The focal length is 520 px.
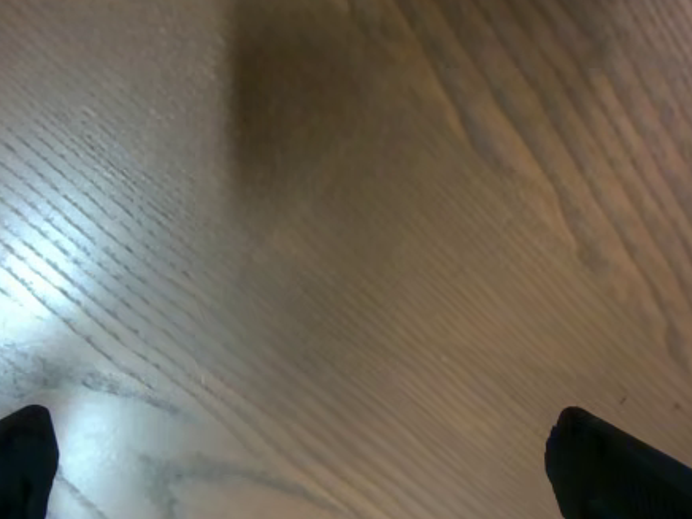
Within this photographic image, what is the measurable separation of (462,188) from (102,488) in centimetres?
22.4

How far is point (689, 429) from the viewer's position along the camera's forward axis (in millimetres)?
329

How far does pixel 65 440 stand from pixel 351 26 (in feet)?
0.736

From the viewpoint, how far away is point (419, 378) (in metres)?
0.268

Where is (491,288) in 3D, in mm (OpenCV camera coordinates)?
(71, 14, 264)

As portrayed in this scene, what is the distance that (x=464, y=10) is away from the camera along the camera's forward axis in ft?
0.726

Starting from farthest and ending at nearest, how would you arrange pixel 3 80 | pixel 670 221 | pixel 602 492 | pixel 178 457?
pixel 670 221 → pixel 178 457 → pixel 3 80 → pixel 602 492

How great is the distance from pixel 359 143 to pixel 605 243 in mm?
142

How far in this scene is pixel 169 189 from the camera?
0.210 metres

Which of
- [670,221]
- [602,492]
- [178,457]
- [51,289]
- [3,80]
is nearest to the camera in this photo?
[602,492]

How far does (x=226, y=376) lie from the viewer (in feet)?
0.788

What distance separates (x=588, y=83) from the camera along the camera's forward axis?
24.6cm

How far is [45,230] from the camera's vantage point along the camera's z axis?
20.1 centimetres

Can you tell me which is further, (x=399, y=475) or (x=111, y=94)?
(x=399, y=475)

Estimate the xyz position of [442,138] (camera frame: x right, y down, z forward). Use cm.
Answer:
(4.2, -5.4, 23.5)

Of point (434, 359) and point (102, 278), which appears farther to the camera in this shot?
point (434, 359)

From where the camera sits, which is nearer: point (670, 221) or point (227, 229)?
point (227, 229)

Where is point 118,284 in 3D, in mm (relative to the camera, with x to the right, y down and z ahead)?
(-99, 11, 215)

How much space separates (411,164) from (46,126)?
153 mm

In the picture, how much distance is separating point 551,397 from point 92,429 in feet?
0.784

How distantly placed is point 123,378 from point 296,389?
0.267 ft

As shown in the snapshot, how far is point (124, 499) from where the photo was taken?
9.64 inches

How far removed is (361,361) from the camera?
0.257 metres
